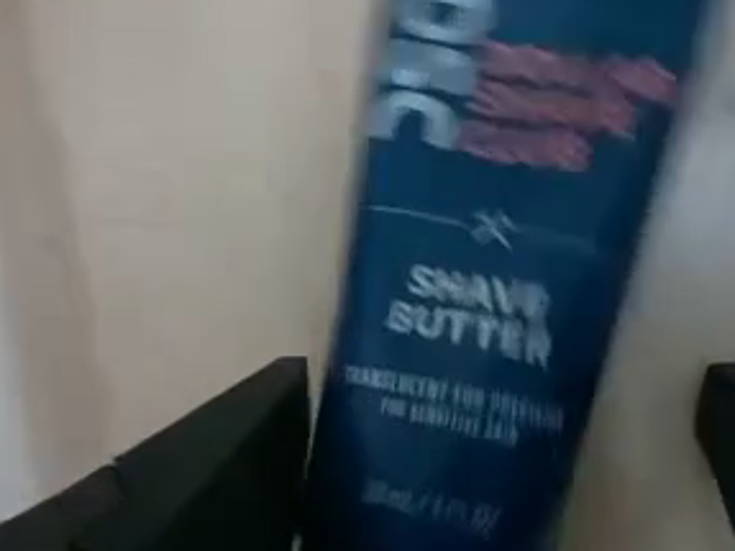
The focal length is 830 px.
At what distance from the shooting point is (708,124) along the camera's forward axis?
10.6 cm

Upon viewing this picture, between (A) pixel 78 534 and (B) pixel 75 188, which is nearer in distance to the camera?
(A) pixel 78 534

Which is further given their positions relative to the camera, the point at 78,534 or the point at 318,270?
the point at 318,270

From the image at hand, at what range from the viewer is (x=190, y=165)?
0.12 metres

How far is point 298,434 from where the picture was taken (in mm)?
98

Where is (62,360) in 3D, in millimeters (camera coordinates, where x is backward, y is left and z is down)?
(-124, 44, 12)

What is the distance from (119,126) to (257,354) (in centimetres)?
3.9

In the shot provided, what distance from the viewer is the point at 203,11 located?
0.12 meters

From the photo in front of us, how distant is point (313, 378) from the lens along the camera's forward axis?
116mm

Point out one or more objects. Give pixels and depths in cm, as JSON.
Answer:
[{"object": "dark blue tube", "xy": [492, 296], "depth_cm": 9.0}]

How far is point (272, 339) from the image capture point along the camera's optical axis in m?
0.12

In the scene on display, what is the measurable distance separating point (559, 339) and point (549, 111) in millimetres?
25

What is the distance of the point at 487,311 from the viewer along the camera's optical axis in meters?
0.09

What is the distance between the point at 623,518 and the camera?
0.11m

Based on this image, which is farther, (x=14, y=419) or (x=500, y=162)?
(x=14, y=419)

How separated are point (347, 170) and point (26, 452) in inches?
2.45

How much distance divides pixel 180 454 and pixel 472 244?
3.7 centimetres

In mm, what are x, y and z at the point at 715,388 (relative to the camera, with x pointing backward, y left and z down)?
(-102, -44, 14)
